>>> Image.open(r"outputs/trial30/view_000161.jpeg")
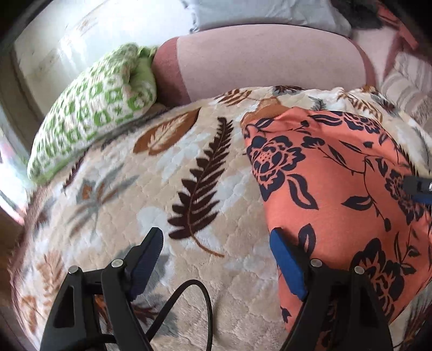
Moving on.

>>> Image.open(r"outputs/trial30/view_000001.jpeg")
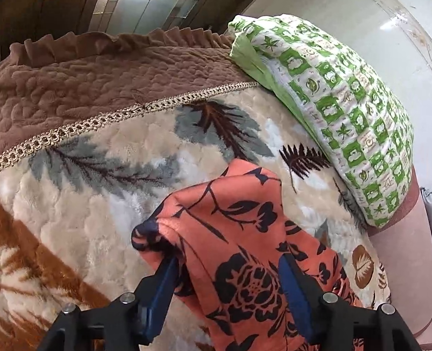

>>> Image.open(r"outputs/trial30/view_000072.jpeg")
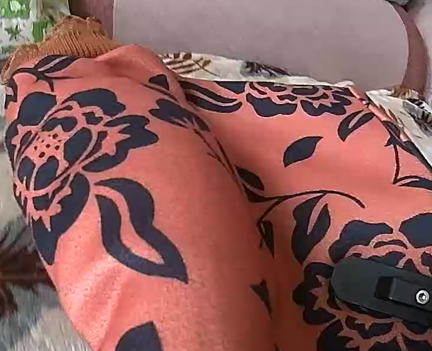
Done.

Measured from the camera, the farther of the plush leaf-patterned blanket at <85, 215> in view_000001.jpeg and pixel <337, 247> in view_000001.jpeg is pixel <337, 247> in view_000001.jpeg.
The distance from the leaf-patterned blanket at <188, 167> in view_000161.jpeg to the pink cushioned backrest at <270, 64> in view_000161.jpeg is 36.3 cm.
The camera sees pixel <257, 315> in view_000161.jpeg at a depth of 10.5 cm.
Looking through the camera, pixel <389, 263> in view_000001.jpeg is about 43.0 cm away.
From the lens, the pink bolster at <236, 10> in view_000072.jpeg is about 61.6 cm away.
